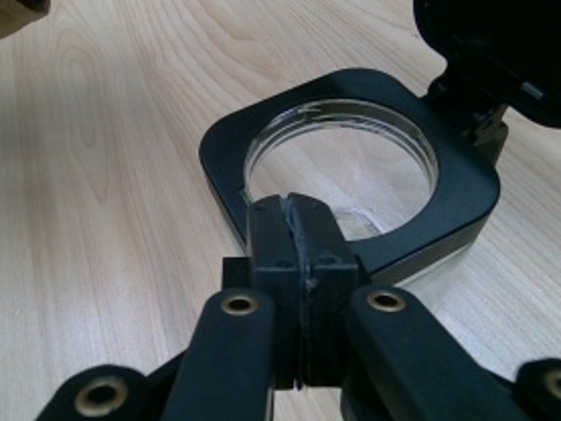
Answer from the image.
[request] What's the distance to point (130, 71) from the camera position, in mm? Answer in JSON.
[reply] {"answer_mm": 311}
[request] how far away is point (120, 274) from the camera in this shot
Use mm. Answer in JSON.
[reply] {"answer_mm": 213}
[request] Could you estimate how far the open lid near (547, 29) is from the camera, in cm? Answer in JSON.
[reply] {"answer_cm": 11.9}
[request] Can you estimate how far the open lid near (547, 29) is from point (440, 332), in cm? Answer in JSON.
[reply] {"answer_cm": 9.6}
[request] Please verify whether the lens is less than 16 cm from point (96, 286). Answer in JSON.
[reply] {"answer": false}
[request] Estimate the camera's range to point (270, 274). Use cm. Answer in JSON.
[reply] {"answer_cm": 8.0}
